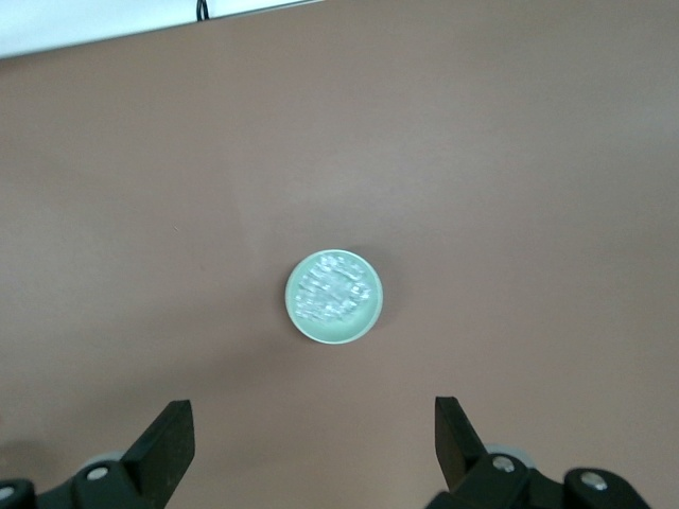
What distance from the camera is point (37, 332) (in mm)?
607

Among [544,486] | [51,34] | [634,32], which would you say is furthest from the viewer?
[634,32]

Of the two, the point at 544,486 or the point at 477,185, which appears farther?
the point at 477,185

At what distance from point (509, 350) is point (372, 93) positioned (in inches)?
17.98

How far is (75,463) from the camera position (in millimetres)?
622

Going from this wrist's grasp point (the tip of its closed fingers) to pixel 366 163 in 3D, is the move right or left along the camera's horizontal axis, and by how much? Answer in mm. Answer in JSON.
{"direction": "right", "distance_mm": 48}

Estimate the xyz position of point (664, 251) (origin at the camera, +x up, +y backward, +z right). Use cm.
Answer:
(0.7, -66.4, 52.7)

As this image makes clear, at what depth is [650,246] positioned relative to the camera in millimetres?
662

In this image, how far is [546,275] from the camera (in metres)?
0.653

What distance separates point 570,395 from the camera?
668 mm

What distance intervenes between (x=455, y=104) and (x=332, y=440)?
55.8cm

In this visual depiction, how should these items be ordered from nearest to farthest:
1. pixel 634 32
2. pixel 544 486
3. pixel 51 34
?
pixel 544 486 < pixel 51 34 < pixel 634 32

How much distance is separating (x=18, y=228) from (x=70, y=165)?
120 mm

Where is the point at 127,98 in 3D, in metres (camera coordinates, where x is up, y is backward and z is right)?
(0.232, -0.596, -0.314)

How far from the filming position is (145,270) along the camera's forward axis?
612 mm

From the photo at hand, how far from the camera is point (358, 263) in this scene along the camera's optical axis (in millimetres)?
591

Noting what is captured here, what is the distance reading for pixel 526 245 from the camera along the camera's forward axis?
0.648 metres

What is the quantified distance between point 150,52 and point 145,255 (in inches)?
11.69

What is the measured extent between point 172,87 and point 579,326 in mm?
734

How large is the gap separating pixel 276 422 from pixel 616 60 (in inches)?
30.69

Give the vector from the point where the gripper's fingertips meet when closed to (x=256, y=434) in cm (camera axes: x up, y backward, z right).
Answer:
(-21.8, -47.3, -12.3)

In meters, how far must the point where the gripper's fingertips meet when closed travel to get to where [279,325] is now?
0.476

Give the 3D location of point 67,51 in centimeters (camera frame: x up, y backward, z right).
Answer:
(29.6, -58.7, -39.6)

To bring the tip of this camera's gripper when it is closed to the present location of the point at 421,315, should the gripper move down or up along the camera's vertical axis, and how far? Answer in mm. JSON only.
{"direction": "down", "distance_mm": 33}

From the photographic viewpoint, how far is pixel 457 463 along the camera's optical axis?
4.66 inches

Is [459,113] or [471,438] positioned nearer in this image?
[471,438]
